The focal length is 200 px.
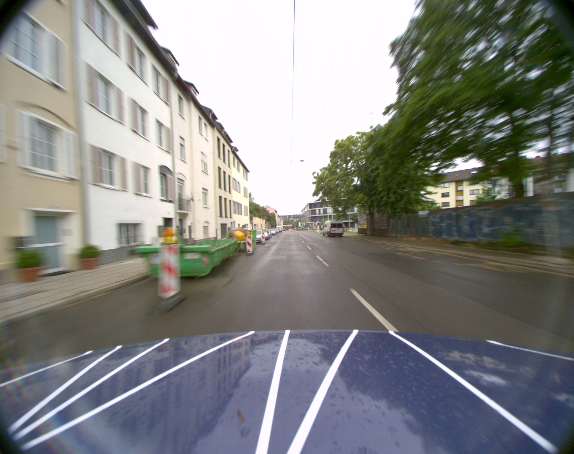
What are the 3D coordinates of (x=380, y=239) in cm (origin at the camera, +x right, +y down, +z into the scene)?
(995, 116, 2170)

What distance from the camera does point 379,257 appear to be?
1113cm

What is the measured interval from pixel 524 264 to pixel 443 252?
12.8 feet

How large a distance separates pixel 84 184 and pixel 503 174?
59.6ft

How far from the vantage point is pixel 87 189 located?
811cm

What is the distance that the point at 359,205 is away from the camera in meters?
22.3

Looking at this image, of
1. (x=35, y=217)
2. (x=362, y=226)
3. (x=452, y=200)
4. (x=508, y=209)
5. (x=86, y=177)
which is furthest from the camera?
(x=452, y=200)

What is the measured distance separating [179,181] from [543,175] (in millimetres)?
19956

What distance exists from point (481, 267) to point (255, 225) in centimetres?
4305

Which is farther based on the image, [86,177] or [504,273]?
[86,177]

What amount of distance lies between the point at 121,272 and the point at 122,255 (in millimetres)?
2392

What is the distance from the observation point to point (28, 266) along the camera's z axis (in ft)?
18.8

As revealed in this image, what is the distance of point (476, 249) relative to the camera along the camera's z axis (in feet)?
36.8

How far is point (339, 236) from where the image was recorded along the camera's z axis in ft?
94.7

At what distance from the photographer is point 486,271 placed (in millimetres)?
7068

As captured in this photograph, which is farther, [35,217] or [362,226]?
[362,226]

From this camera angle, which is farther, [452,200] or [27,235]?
[452,200]

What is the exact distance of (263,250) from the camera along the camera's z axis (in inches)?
600

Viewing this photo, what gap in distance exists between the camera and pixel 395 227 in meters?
19.8

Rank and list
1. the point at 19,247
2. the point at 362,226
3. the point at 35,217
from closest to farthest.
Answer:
the point at 19,247
the point at 35,217
the point at 362,226

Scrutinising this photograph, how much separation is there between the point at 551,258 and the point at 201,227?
20.5m

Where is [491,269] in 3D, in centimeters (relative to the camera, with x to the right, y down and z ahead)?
(753, 149, 747)

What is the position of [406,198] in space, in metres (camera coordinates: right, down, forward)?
(10.44, -2.70, 17.72)
